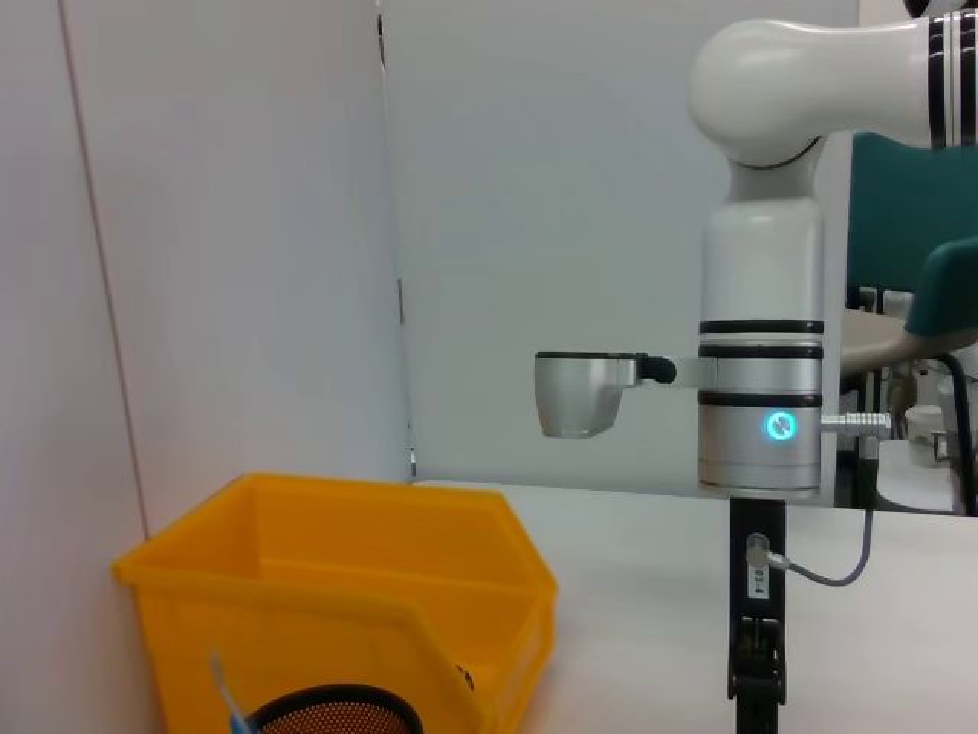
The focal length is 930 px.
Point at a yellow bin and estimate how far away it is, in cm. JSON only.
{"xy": [294, 600], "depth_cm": 47.8}
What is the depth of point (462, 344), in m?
0.901
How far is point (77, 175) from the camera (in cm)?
47.3
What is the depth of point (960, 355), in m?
1.757
